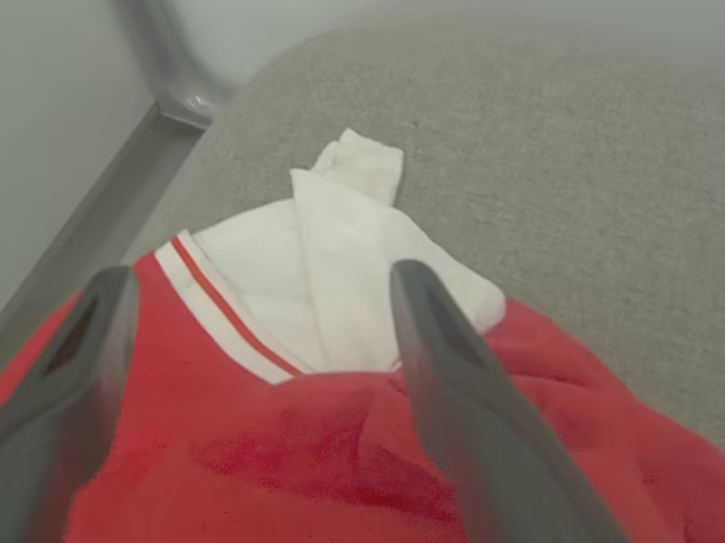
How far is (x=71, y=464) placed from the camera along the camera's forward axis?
0.246 ft

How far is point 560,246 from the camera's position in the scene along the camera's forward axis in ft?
0.828

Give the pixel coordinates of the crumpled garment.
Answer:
(309, 516)

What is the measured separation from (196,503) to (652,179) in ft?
0.725

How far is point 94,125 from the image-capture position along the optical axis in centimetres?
57.3

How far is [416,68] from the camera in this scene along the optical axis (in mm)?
328

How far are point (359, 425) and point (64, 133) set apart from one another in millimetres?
505

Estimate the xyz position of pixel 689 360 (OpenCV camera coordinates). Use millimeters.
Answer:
(108, 29, 224)

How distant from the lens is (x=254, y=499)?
13.4 centimetres

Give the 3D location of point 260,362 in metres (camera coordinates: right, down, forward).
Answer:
(-0.038, 0.033, 0.233)

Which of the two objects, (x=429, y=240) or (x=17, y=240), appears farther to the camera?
(x=17, y=240)

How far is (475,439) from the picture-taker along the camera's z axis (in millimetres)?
75

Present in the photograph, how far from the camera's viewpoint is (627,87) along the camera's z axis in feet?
0.995

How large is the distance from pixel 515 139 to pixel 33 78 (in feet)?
1.333

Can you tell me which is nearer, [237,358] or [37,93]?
[237,358]

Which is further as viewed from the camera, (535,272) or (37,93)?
(37,93)

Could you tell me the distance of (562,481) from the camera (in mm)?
68

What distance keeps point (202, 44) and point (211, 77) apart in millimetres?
38
